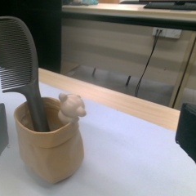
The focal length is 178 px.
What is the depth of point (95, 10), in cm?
124.2
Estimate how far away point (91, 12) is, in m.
1.098
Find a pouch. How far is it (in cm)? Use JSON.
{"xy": [50, 153], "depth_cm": 18.9}
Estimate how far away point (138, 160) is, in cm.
24.0
